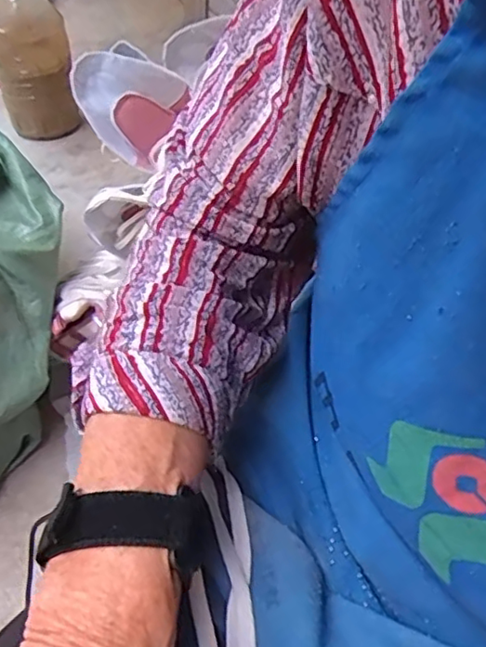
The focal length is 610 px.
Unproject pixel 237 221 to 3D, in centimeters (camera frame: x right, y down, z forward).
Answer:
(-0.3, -5.0, 29.4)

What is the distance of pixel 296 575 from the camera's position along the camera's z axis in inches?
11.96

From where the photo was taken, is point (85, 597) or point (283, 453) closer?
point (85, 597)

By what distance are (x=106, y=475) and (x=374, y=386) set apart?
11.7 centimetres

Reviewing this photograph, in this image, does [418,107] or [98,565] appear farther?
[98,565]

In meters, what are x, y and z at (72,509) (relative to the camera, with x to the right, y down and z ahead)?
(-0.067, 0.072, 0.239)

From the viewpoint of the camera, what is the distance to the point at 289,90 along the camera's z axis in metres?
0.244

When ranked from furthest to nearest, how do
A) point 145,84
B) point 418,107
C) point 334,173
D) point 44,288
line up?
1. point 145,84
2. point 44,288
3. point 334,173
4. point 418,107

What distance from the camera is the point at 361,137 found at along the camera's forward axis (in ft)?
0.799

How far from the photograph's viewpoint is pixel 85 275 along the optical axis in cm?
85.5

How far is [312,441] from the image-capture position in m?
0.342

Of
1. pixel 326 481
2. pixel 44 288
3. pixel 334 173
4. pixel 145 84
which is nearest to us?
pixel 334 173

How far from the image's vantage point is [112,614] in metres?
0.221

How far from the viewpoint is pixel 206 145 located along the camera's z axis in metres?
0.284

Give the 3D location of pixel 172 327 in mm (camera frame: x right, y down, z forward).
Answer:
(-33, 2, 283)

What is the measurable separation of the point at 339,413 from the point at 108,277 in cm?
61.7

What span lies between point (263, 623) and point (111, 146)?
29.20 inches

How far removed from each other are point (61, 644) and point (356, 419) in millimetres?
146

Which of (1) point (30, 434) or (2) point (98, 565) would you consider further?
(1) point (30, 434)

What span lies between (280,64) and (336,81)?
0.103ft

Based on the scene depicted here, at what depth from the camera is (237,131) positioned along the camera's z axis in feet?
0.886

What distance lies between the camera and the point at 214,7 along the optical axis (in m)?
1.574

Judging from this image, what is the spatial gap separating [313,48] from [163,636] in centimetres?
22.4
